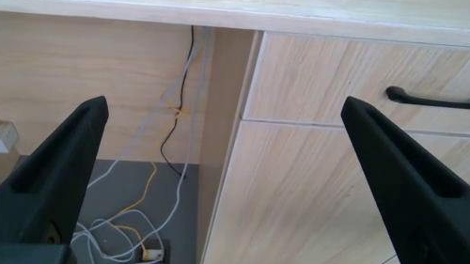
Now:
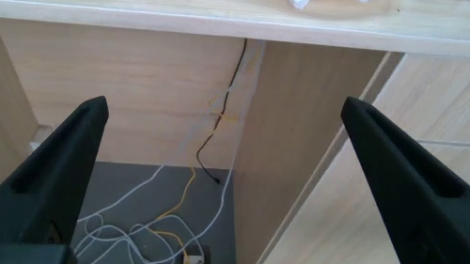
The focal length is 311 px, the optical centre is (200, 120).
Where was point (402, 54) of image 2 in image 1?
[262, 32]
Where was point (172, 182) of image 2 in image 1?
[136, 177]
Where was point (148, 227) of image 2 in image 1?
[110, 222]
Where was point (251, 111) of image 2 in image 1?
[205, 104]
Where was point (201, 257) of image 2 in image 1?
[161, 251]
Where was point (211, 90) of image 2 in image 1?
[166, 84]
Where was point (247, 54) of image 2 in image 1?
[196, 45]
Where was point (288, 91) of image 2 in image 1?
[218, 81]
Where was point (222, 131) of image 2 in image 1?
[182, 125]
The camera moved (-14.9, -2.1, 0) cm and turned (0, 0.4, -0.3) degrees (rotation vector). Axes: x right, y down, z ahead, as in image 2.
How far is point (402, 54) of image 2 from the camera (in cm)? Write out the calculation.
Match in image 1: (262, 32)
Lens distortion: small
Corrected for the turn = (262, 32) rotated by (0, -0.4, 0.3) degrees = (260, 32)
Disparity in x = 260 - 402 = -142 px
Pixels from centre = 260 - 200 = 60 px
Depth = (focal length · move right - pixels from centre · move ahead) / disparity = (311 · (-14.9) - 60 · 0) / (-142) = (-4633.9 - 0) / (-142) = -4633.9 / (-142) = 32.6 cm
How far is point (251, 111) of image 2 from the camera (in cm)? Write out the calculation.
Match in image 1: (205, 104)
Lens distortion: small
Corrected for the turn = (205, 104) rotated by (0, -0.4, 0.3) degrees = (203, 104)
Disparity in x = 203 - 251 = -48 px
Pixels from centre = 203 - 200 = 3 px
Depth = (focal length · move right - pixels from centre · move ahead) / disparity = (311 · (-14.9) - 3 · 0) / (-48) = (-4633.9 - 0) / (-48) = -4633.9 / (-48) = 96.5 cm
